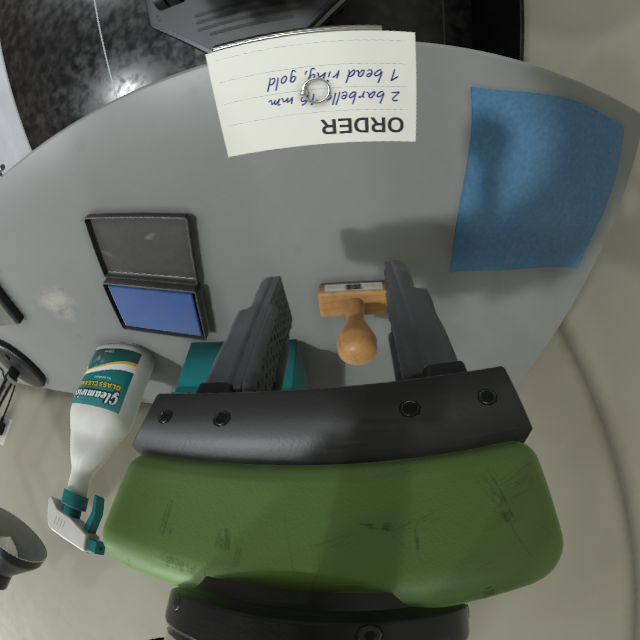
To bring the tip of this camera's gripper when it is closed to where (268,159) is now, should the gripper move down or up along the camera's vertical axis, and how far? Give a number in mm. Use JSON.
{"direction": "up", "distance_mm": 94}

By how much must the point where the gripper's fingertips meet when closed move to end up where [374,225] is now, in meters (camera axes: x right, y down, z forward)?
(0.034, -0.058, 0.065)

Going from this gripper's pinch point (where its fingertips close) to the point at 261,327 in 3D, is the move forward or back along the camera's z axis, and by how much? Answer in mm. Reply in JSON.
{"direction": "back", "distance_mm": 39}

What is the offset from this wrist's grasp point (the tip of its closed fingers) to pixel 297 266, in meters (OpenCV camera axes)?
(-0.027, -0.031, 0.097)

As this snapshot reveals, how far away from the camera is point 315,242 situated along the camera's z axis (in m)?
0.23

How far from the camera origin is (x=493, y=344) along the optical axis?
0.32 m

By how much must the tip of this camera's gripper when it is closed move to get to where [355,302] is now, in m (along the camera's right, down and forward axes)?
(0.022, 0.000, 0.096)

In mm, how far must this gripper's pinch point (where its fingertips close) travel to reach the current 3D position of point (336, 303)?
104

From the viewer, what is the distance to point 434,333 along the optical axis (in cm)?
9.1

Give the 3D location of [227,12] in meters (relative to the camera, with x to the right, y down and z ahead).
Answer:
(-0.218, -0.726, 0.406)

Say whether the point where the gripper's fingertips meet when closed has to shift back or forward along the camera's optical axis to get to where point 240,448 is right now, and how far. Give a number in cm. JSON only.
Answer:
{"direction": "back", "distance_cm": 9.4}

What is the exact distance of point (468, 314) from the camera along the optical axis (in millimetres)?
286

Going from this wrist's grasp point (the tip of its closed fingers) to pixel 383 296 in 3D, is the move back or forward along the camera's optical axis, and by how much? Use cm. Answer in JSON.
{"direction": "forward", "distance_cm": 9.6}

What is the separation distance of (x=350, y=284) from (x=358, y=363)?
0.239 ft

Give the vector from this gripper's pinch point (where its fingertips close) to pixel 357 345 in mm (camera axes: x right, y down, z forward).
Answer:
(19, 33, 60)

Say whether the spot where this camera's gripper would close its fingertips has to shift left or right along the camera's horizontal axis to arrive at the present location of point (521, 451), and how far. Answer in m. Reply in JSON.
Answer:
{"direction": "right", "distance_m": 0.030}

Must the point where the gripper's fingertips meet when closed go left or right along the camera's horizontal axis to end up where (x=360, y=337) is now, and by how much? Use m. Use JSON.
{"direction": "right", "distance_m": 0.021}

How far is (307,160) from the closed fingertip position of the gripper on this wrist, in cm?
9.8
